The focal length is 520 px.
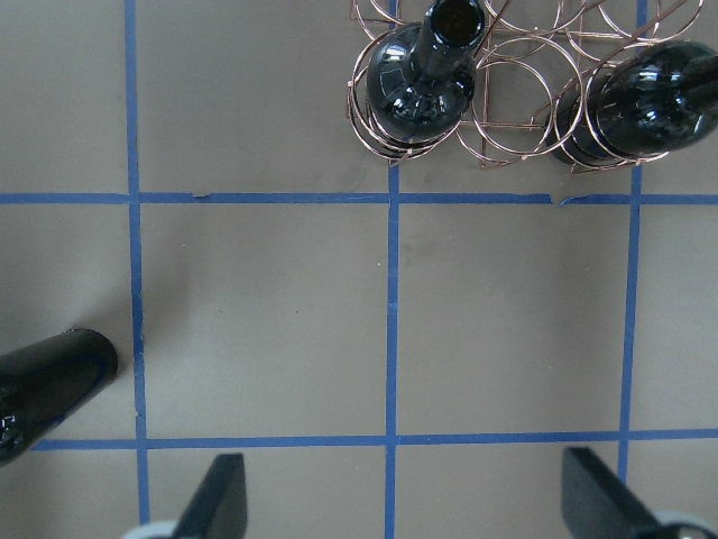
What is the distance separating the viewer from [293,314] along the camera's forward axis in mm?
500

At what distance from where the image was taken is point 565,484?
0.470 feet

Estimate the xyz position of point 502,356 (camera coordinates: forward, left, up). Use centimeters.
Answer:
(51.3, -13.5, -9.0)

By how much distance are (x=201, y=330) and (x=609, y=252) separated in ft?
1.33

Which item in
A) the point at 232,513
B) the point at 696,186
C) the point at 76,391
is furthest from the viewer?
the point at 696,186

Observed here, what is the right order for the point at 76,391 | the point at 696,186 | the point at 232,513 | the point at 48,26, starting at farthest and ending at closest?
the point at 696,186
the point at 48,26
the point at 76,391
the point at 232,513

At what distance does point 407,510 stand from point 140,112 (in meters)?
0.46

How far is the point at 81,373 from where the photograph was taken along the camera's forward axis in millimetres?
432

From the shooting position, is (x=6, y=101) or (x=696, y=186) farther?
(x=696, y=186)

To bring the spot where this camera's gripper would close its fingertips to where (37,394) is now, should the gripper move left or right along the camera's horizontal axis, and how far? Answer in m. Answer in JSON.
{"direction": "left", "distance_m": 0.247}

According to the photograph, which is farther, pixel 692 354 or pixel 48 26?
pixel 692 354

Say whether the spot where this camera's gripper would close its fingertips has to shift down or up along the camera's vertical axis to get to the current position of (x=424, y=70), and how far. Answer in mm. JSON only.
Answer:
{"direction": "up", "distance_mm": 167}

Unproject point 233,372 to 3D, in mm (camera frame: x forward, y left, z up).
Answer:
(503, 128, -103)

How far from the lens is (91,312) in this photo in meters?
0.49

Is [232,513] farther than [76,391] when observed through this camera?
No

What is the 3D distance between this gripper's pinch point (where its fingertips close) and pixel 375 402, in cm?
36.0

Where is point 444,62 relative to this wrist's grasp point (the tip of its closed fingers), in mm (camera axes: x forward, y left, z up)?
(98, -28, 161)

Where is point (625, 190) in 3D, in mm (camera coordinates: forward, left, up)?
(504, -253, 74)

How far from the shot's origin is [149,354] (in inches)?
19.62

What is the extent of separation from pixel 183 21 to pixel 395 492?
0.49 metres

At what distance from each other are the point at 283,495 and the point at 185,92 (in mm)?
400

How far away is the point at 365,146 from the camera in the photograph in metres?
0.49

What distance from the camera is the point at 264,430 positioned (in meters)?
0.51

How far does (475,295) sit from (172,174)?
310 mm

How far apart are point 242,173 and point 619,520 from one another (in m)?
0.43

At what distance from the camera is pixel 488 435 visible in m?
0.52

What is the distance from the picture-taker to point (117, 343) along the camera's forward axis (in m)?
0.50
